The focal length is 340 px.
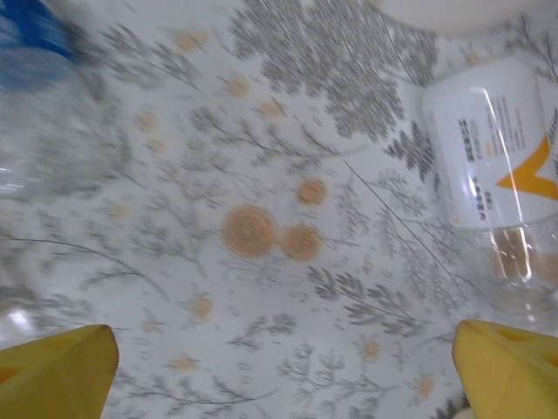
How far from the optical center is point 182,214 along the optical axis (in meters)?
0.249

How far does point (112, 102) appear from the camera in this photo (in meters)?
0.237

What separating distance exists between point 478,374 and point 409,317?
0.202m

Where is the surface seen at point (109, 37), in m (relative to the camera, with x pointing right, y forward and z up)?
(-0.119, 0.233, 0.119)

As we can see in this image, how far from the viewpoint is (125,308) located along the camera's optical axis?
25.0 centimetres

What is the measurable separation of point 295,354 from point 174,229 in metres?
0.135

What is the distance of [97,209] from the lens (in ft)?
0.795

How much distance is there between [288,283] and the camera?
0.856 ft

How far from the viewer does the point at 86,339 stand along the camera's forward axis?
0.081 metres

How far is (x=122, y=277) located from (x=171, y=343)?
6.2cm

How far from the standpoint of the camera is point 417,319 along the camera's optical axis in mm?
274

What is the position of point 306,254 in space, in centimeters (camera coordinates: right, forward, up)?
(1.9, 26.0, -3.4)

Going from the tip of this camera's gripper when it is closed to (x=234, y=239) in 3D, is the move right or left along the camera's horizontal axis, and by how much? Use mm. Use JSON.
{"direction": "left", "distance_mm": 36}

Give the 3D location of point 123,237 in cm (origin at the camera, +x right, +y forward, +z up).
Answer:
(-11.5, 24.6, -2.1)

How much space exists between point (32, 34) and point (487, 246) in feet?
1.110

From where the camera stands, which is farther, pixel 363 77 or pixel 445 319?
pixel 445 319

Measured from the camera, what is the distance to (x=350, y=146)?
0.843 ft

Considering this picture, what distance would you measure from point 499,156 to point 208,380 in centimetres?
25.5

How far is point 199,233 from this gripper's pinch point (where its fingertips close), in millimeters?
170

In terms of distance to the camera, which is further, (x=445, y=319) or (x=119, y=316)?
(x=445, y=319)

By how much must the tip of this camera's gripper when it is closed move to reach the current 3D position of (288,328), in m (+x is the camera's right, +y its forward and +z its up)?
(0.004, 0.171, -0.057)

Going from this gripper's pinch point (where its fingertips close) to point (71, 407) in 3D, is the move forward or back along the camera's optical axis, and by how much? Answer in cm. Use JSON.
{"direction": "back", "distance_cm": 1.8}

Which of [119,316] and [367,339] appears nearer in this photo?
[119,316]

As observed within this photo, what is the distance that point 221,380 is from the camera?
0.860ft

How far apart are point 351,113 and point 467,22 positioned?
0.115 meters
